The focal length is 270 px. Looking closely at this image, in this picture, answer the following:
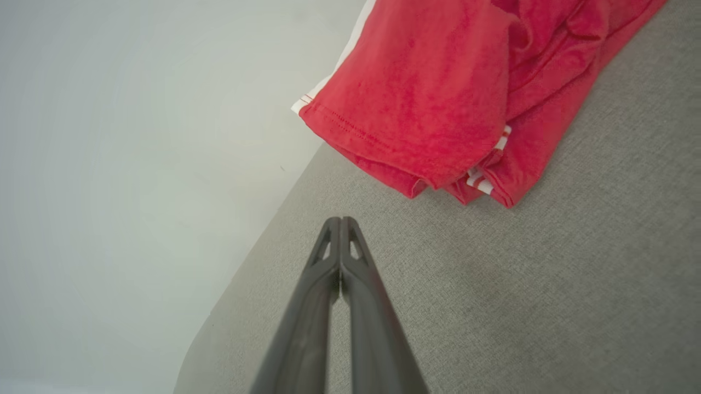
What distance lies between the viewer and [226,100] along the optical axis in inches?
20.69

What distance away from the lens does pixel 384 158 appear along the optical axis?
0.15 m

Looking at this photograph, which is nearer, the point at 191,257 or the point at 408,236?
the point at 408,236

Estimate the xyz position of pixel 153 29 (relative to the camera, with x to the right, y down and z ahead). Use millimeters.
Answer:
(-330, -283, 439)

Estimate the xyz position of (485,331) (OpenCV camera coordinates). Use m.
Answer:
(0.067, 0.066, 0.129)

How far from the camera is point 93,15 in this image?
410 mm

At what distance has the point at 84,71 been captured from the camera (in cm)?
44.8

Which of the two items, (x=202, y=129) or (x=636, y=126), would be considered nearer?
(x=636, y=126)

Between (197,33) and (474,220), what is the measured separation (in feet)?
1.77

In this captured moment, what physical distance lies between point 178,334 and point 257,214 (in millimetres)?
572

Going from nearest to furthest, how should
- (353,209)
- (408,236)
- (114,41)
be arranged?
(408,236)
(353,209)
(114,41)

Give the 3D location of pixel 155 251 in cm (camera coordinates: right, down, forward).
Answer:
(-49.7, 14.2, 68.4)

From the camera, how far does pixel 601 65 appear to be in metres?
0.13

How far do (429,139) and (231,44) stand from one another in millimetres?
484

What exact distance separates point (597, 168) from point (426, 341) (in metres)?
0.12

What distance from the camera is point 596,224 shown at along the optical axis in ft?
0.36

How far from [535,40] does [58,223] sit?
901 mm

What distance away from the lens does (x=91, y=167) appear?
1.767ft

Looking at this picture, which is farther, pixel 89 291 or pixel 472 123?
pixel 89 291

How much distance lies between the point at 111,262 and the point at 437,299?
853 mm

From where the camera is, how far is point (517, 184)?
134 millimetres

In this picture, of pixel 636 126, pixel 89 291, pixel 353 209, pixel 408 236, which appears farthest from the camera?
pixel 89 291

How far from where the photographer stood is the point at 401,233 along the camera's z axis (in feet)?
0.62
